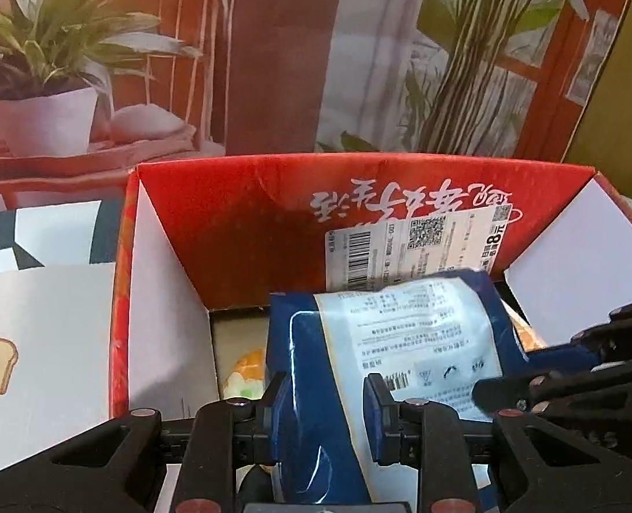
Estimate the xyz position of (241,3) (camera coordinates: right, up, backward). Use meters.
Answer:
(-0.074, 0.249, -0.368)

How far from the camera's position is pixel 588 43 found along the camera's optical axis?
43.2cm

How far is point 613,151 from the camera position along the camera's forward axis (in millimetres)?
526

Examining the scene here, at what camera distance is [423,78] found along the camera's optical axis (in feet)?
1.515

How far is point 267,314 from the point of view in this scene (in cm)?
27.7

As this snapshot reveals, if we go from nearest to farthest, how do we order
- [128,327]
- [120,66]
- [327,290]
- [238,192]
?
[128,327] < [238,192] < [327,290] < [120,66]

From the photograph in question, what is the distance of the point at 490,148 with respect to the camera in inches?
21.48

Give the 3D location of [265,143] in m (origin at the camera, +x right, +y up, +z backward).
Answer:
(-0.059, 0.133, -0.494)

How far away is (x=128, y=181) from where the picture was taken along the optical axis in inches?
7.31

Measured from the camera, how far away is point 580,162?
1.835ft

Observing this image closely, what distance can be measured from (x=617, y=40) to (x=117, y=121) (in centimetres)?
64.1

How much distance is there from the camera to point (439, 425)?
87 mm

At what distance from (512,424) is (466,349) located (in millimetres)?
87

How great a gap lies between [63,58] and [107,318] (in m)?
0.288

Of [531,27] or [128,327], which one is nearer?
[128,327]

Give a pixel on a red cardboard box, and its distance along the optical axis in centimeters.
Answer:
(363, 166), 21.8 centimeters

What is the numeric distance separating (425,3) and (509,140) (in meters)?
0.234

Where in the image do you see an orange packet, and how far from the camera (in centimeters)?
(247,373), 22.6 centimeters

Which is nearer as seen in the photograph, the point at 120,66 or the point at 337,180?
the point at 337,180

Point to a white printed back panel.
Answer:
(415,335)
